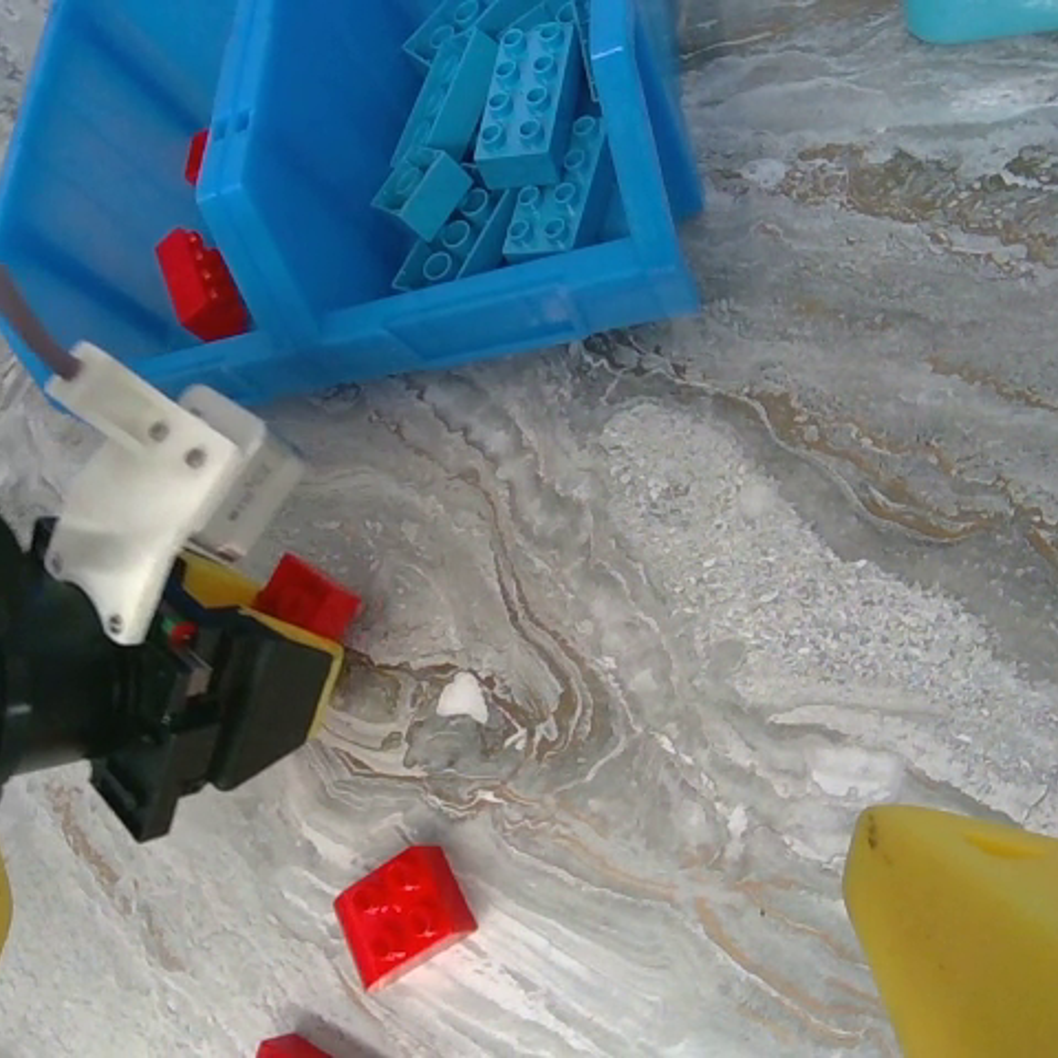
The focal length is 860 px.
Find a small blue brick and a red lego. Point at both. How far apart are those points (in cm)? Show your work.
Small blue brick: pixel (534, 93), depth ≈ 34.1 cm
Red lego: pixel (406, 909), depth ≈ 29.1 cm
Difference across the image ≈ 30.7 cm
Depth difference = 34.1 - 29.1 = 5.0 cm
Total distance = √(difference across the image² + depth difference²) = √(30.7² + 5.0²) = 31.1 cm
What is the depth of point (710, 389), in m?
0.32
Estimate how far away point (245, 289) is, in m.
0.34
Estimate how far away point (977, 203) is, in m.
0.29
